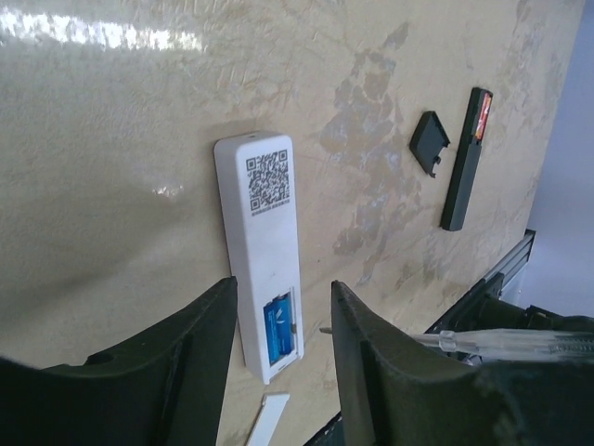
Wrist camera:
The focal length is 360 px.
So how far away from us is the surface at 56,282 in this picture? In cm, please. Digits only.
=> 14.0
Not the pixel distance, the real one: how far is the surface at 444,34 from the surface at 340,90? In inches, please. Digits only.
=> 5.4
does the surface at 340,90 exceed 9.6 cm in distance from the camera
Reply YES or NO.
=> YES.
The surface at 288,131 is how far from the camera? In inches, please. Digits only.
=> 8.0
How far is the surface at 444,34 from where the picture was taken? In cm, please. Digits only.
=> 29.5
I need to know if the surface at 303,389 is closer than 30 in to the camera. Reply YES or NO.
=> YES.
